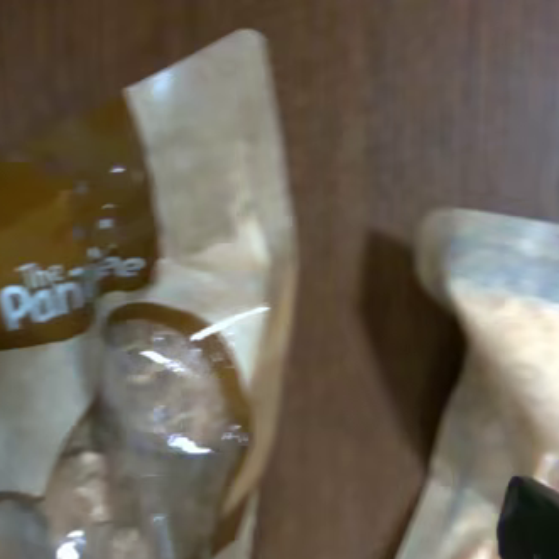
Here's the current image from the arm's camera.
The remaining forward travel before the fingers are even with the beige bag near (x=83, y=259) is 4 in.
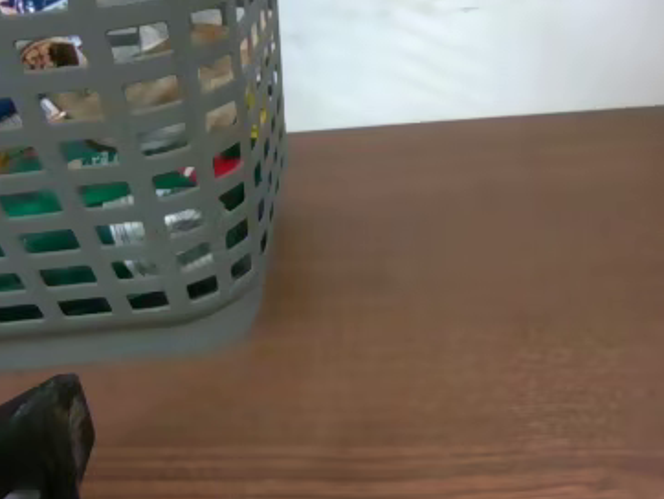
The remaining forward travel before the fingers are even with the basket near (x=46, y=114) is 7 in.
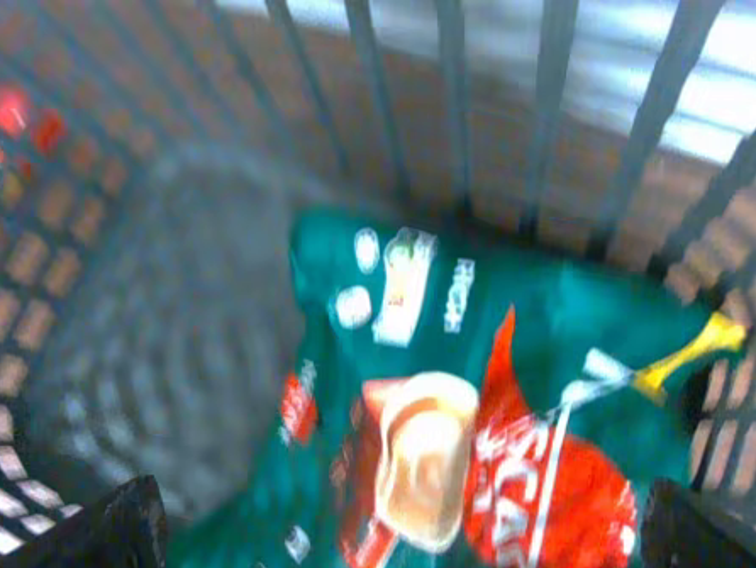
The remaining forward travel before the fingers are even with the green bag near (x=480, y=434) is 5 in.
